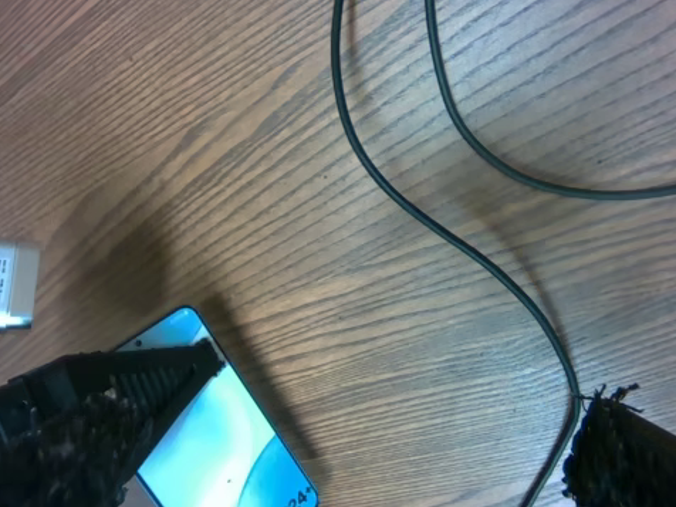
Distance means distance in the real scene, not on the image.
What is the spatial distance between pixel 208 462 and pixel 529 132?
25.4 centimetres

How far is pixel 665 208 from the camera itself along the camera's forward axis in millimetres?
217

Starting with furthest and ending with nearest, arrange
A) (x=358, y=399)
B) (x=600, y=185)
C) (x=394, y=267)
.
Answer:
1. (x=358, y=399)
2. (x=394, y=267)
3. (x=600, y=185)

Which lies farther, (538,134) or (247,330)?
(247,330)

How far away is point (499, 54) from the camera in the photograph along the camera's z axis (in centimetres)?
22.4

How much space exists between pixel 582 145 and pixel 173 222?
24.9 centimetres

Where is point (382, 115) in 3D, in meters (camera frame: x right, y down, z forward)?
(0.025, -0.075, 0.250)

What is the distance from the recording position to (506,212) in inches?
9.51

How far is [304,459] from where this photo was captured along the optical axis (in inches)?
12.95

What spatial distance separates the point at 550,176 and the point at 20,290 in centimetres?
26.1

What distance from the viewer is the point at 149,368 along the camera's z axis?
244mm

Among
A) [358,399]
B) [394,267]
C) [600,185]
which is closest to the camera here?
[600,185]

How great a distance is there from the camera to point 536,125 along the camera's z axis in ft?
0.743

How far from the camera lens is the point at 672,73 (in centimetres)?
20.3

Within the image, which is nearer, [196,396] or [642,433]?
[642,433]

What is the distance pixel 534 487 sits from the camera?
0.908ft

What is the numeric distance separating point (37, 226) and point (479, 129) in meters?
0.322

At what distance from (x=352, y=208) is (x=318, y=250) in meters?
0.035

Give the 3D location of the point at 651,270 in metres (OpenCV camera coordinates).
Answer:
(0.160, 0.009, 0.226)

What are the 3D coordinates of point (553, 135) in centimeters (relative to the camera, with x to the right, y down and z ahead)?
(10.8, -5.9, 22.5)

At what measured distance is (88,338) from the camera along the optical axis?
1.198 ft

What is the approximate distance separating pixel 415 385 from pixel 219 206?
167mm
